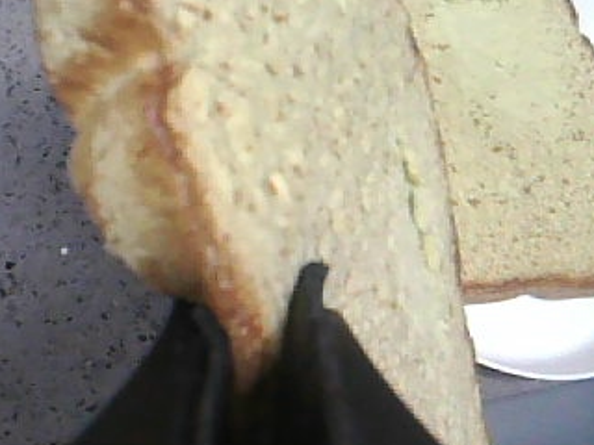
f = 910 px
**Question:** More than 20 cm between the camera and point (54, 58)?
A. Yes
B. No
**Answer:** B.

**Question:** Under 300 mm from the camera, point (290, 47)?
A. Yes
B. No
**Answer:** A.

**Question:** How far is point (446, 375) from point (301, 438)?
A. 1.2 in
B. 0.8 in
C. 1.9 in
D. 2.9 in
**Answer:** D.

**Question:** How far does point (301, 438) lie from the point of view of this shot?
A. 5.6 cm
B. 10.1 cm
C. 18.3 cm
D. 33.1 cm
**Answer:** B.

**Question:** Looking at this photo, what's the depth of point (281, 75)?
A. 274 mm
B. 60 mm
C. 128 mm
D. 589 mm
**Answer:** C.

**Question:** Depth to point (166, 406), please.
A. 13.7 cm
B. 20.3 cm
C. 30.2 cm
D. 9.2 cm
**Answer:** D.

